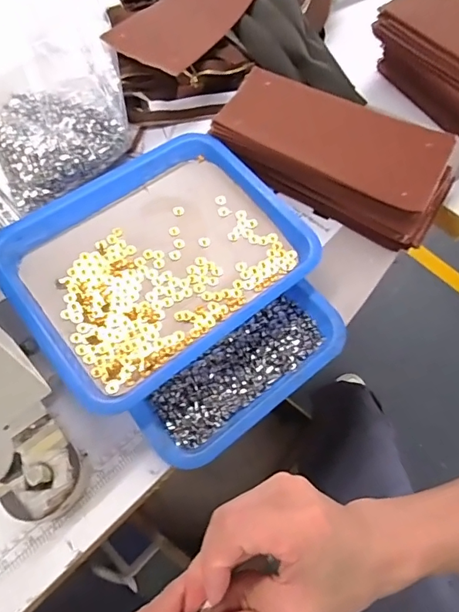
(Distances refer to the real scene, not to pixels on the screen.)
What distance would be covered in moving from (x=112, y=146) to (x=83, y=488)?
0.37m

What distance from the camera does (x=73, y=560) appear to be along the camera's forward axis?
15.37 inches

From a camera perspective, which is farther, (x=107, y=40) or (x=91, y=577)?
(x=91, y=577)

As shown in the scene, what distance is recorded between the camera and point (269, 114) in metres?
0.55

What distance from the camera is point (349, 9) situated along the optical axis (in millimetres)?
708

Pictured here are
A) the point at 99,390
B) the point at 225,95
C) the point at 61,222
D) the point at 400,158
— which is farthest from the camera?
the point at 225,95

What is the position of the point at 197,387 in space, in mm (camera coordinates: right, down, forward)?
(-31, 80, 448)

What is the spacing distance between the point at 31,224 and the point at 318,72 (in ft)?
1.33

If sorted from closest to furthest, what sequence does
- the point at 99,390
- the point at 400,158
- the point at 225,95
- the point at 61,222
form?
1. the point at 99,390
2. the point at 61,222
3. the point at 400,158
4. the point at 225,95

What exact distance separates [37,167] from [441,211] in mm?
473

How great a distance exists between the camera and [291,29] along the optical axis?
1.969ft

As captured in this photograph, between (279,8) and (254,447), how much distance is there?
745 millimetres

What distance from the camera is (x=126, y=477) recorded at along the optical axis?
1.379 ft

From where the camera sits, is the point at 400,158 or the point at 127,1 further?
the point at 127,1

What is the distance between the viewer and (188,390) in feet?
1.46

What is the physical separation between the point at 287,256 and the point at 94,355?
0.22 meters

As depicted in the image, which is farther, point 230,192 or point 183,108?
point 183,108

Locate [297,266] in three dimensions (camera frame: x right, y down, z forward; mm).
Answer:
(70, -41, 473)

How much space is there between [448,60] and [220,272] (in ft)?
1.20

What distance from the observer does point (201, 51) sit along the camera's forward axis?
57.5 cm

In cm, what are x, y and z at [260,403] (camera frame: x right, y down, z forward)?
(2.9, 9.2, 43.4)

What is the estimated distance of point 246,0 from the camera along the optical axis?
612 mm

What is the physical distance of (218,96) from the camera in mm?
590
